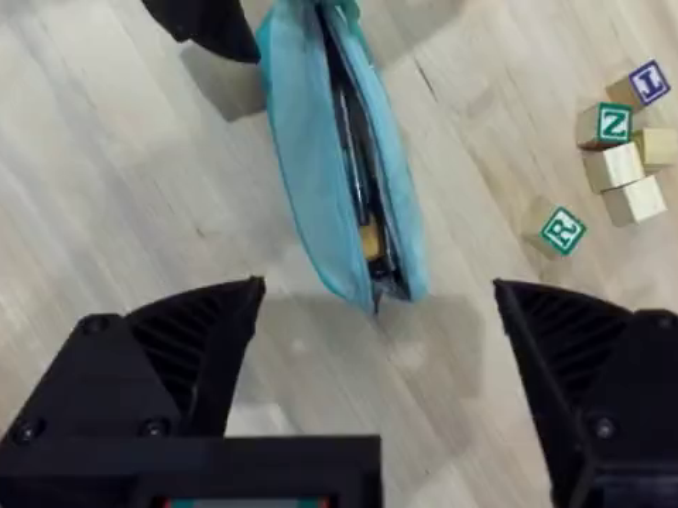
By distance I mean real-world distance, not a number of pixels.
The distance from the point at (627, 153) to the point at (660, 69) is 75 mm.
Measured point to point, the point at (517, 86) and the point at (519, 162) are 63 mm apart.
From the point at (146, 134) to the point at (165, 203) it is 52 mm.
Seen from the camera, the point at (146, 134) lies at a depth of 385 mm.
